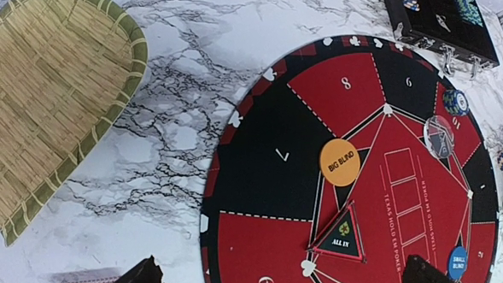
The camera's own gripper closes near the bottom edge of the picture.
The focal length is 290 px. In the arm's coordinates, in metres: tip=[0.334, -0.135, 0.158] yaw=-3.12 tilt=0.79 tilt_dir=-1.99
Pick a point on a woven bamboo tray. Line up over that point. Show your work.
Woven bamboo tray: pixel (74, 52)
Spot straight below the gripper: (212, 235)
Offset right in the image ≈ -0.138 m
Offset up in the image ≈ 0.150 m
Image right, in the arm's axes = (cos(yaw), sin(yaw)) = (cos(-3.12), sin(-3.12)) = (-1.000, -0.022)
Image up, in the arm's axes = (-sin(yaw), cos(yaw)) = (0.022, -1.000)
Move = offset right × image right + offset up × image up = -0.138 × (-1.000, -0.022) + 0.150 × (0.022, -1.000) = (0.141, -0.147) m
New position = tip + move = (0.334, -0.135) + (0.141, -0.147) = (0.475, -0.282) m
Length of the move = √(0.141² + (-0.147)²) = 0.204 m
Lined up before the move (within 0.02 m)? 0.204 ≥ 0.02, so no
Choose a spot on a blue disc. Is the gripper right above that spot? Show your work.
Blue disc: pixel (458, 258)
Spot straight below the gripper: (212, 235)
Offset right in the image ≈ 0.328 m
Offset up in the image ≈ -0.071 m
Image right, in the arm's axes = (cos(yaw), sin(yaw)) = (cos(-3.12), sin(-3.12)) = (-1.000, -0.022)
Image up, in the arm's axes = (-sin(yaw), cos(yaw)) = (0.022, -1.000)
Move = offset right × image right + offset up × image up = 0.328 × (-1.000, -0.022) + (-0.071) × (0.022, -1.000) = (-0.330, 0.064) m
New position = tip + move = (0.334, -0.135) + (-0.330, 0.064) = (0.004, -0.071) m
Length of the move = √((-0.330)² + 0.064²) = 0.336 m
Lined up (within 0.02 m)? 0.336 ≥ 0.02, so no
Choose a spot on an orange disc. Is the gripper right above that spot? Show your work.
Orange disc: pixel (338, 160)
Spot straight below the gripper: (212, 235)
Offset right in the image ≈ 0.127 m
Offset up in the image ≈ 0.069 m
Image right, in the arm's axes = (cos(yaw), sin(yaw)) = (cos(-3.12), sin(-3.12)) = (-1.000, -0.022)
Image up, in the arm's axes = (-sin(yaw), cos(yaw)) = (0.022, -1.000)
Move = offset right × image right + offset up × image up = 0.127 × (-1.000, -0.022) + 0.069 × (0.022, -1.000) = (-0.125, -0.072) m
New position = tip + move = (0.334, -0.135) + (-0.125, -0.072) = (0.209, -0.207) m
Length of the move = √((-0.125)² + (-0.072)²) = 0.144 m
Lined up (within 0.02 m)? 0.144 ≥ 0.02, so no
